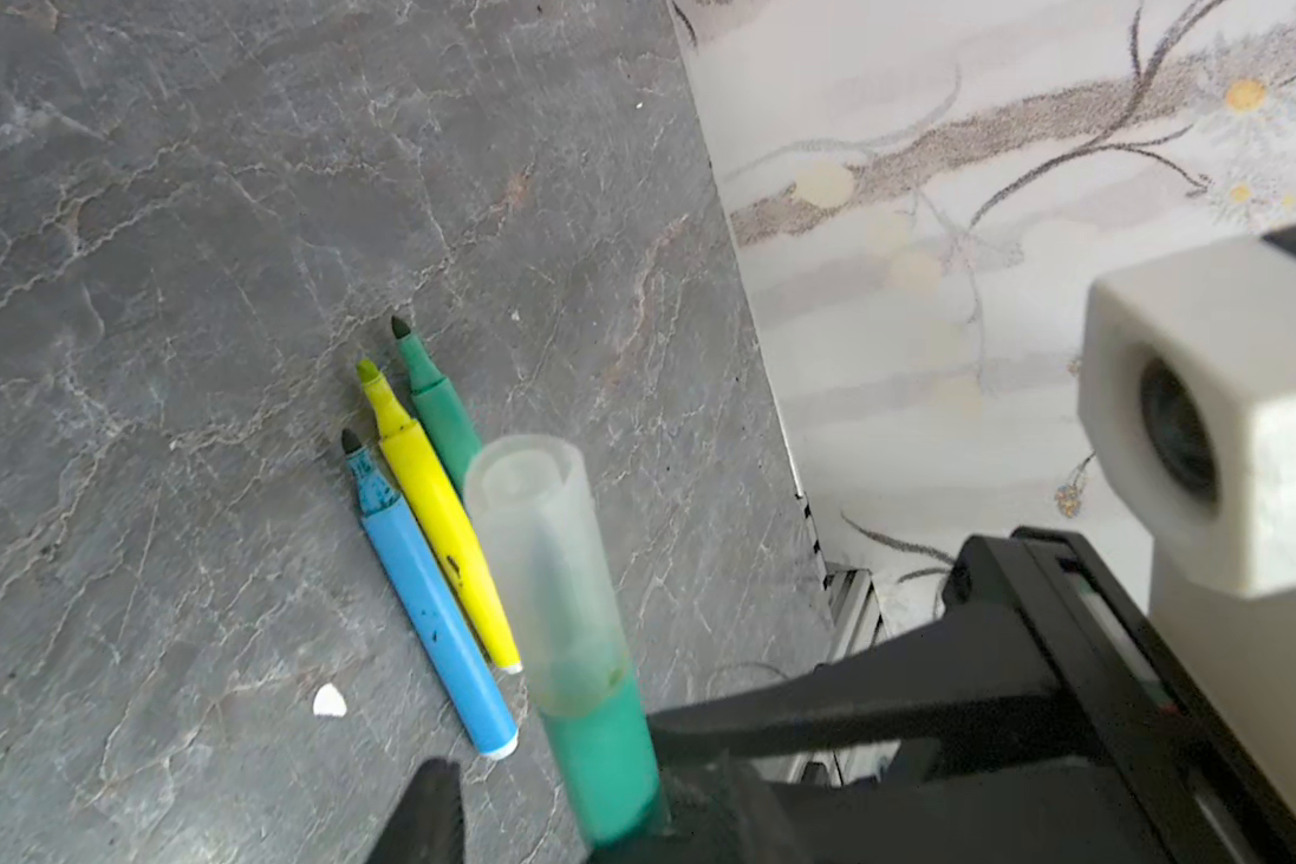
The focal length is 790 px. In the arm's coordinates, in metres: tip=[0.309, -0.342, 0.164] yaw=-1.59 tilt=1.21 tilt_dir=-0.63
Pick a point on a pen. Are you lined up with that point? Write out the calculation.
Pen: pixel (606, 764)
Where the gripper would land if lowered straight down: (3, 765)
Gap right in the image ≈ 0.019 m
Gap up in the image ≈ 0.002 m
Image right, in the arm's axes = (cos(yaw), sin(yaw)) = (cos(-1.59), sin(-1.59)) = (-0.019, -1.000)
Image up, in the arm's axes = (-sin(yaw), cos(yaw)) = (1.000, -0.019)
Move = gap right × image right + gap up × image up = 0.019 × (-0.019, -1.000) + 0.002 × (1.000, -0.019) = (0.002, -0.019) m
Target = tip + move = (0.309, -0.342) + (0.002, -0.019) = (0.311, -0.361) m
Length of the move = √(0.002² + (-0.019)²) = 0.019 m
Lined up (within 0.02 m)? 0.019 < 0.02, so yes
